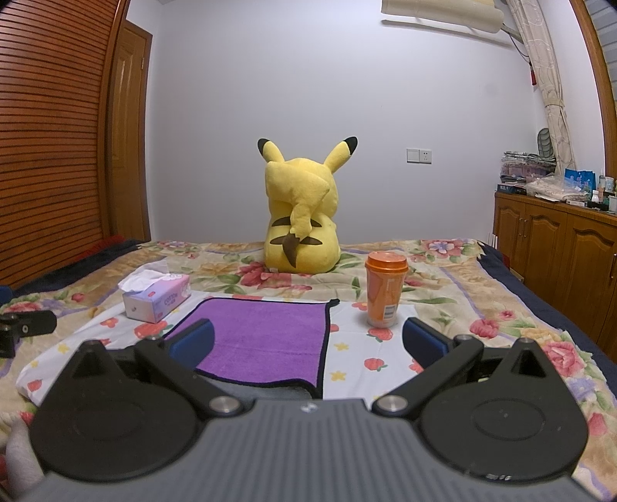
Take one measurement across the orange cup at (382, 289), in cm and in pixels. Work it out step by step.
Physical size: about 6.6 cm
Opposite edges: (367, 289), (402, 289)
Size in the image = 402 - 367 = 35 px
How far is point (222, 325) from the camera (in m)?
0.52
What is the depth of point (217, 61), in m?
1.63
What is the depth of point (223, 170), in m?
1.84
